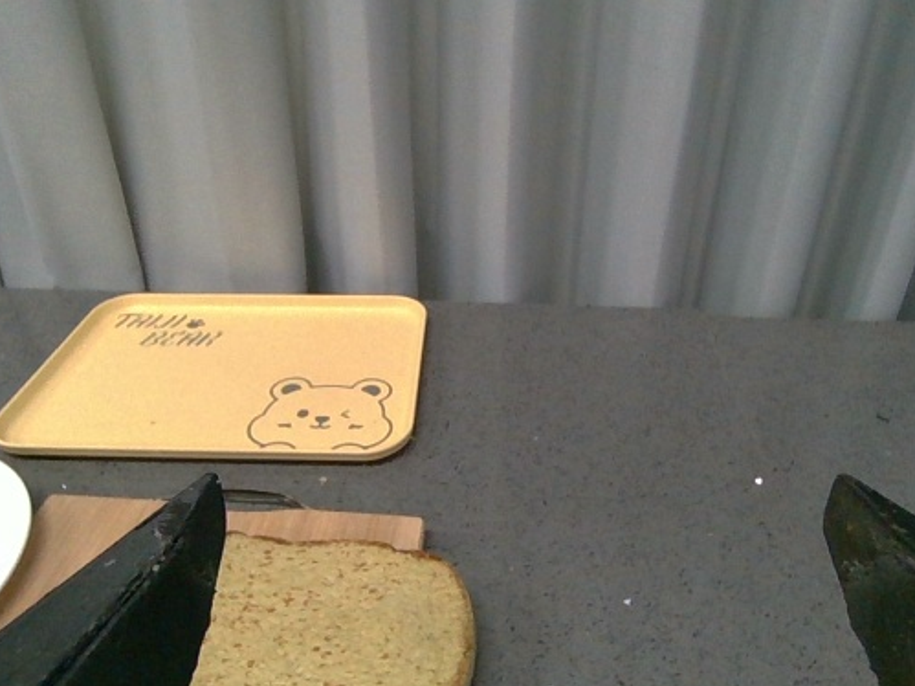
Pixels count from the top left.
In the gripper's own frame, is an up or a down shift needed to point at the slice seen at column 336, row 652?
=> Down.
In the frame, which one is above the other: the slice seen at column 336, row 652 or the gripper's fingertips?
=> The gripper's fingertips.
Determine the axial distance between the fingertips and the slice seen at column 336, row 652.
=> 14.8 cm.
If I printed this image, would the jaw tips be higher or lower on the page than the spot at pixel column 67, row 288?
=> Lower.
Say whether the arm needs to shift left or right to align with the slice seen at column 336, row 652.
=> Left.
